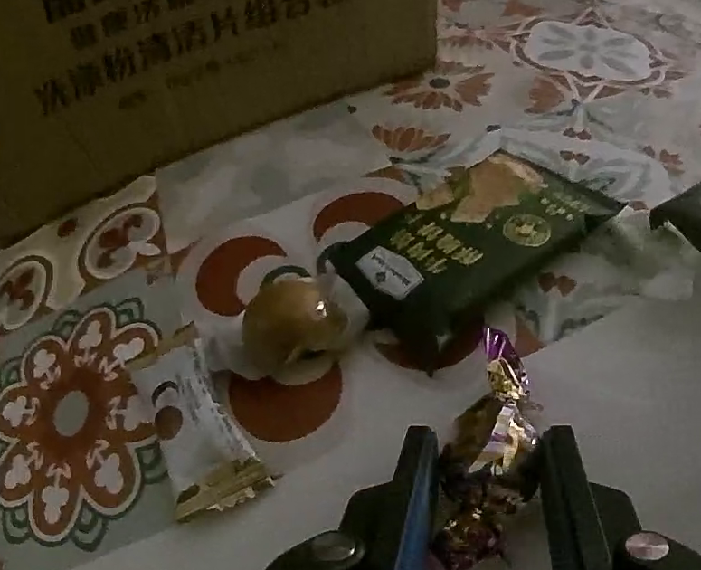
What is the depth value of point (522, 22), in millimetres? It's roughly 289 millimetres from the lens.
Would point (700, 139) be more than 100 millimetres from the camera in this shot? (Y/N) Y
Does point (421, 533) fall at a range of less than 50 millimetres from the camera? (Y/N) N
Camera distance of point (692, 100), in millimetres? It's about 217 millimetres away.
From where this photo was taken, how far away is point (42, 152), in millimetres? 203 millimetres from the camera.
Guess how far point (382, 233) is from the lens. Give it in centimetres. Looks like 16.5 centimetres.
